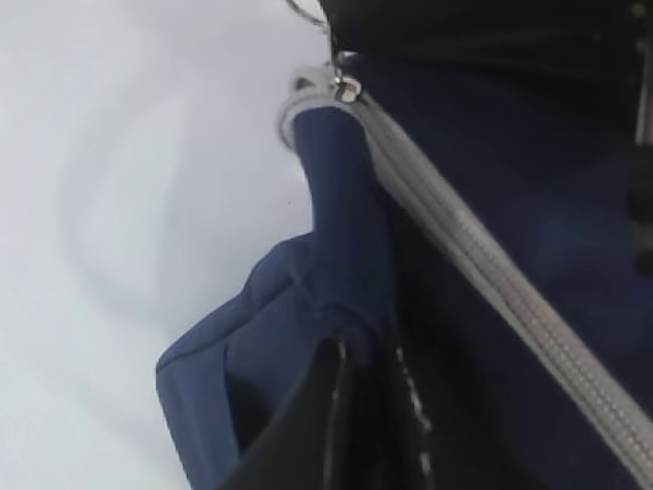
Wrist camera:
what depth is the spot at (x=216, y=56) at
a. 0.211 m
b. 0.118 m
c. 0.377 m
c.
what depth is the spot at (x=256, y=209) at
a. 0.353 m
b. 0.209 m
a.
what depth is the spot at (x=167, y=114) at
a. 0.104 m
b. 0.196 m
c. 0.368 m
c.
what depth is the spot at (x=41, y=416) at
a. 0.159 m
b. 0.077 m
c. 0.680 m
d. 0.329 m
d.
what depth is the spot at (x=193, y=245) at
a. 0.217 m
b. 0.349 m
b.
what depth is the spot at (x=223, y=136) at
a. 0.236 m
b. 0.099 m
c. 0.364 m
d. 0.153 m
c.
